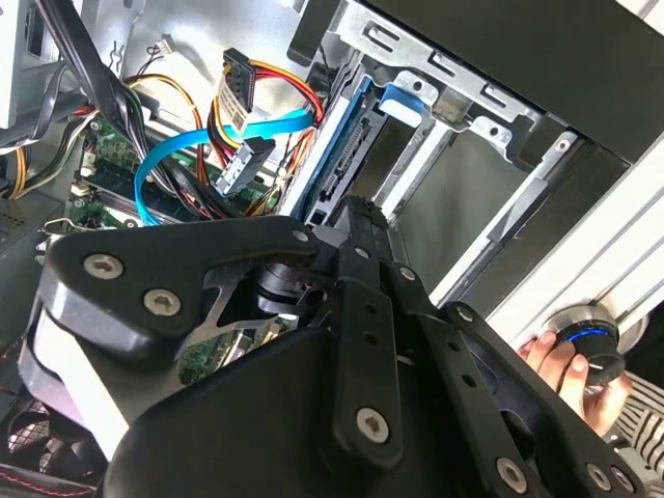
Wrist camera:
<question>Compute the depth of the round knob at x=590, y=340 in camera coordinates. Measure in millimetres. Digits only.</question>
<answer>385</answer>
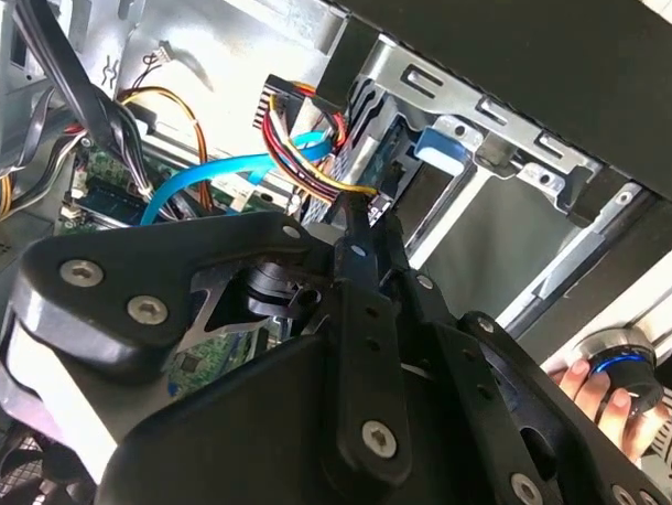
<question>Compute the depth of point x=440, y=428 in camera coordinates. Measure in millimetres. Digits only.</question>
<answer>80</answer>
